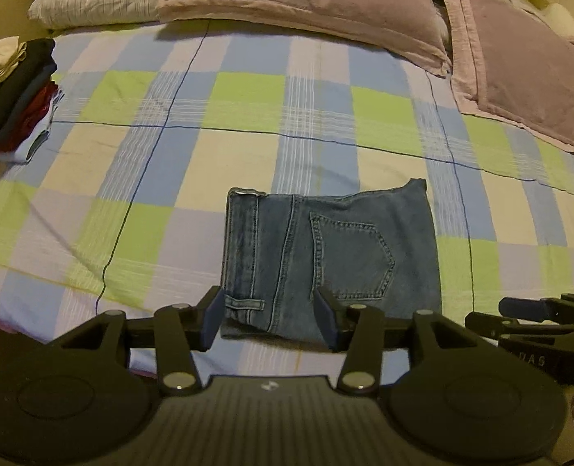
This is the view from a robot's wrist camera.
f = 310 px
1. Is the gap between the camera and the spot at column 345, row 135 smaller than 30 inches?
yep
2. Quick one: depth of the bed at pixel column 235, row 150 in inches? Don't use digits.
twenty inches
3. How far does the camera sit from the spot at column 320, row 187 in inches? Don't use digits.
twenty inches
4. Guess how far the spot at column 326, row 441 is from the lens. Answer in inches. Don't use digits.
two inches
5. How much distance separates the camera from the spot at column 141, row 234 in inches? Don't use digits.
seventeen inches
6. Please tell me the depth of the spot at column 100, row 258 as seen from the camera. Answer in inches. Don't use digits.
sixteen inches
